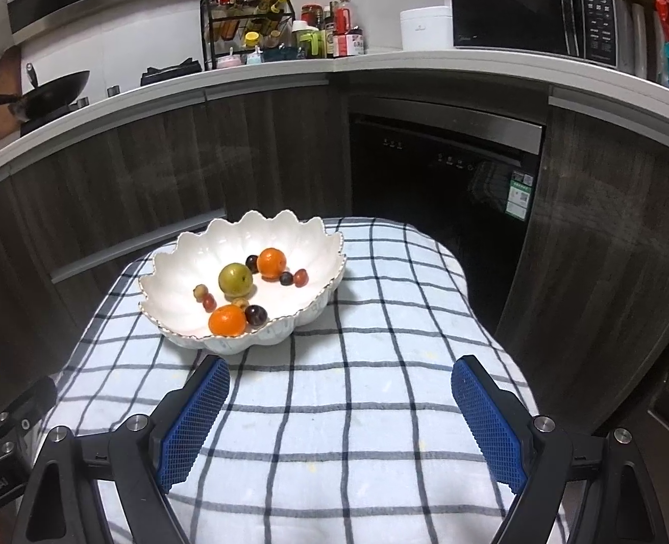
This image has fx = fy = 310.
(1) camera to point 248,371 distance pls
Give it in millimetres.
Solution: 333 mm
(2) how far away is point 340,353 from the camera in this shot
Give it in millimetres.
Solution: 347 mm
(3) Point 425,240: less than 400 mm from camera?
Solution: Nope
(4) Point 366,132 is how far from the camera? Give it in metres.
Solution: 0.817 m
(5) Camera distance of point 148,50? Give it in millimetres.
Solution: 871 mm
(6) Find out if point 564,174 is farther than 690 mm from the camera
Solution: Nope
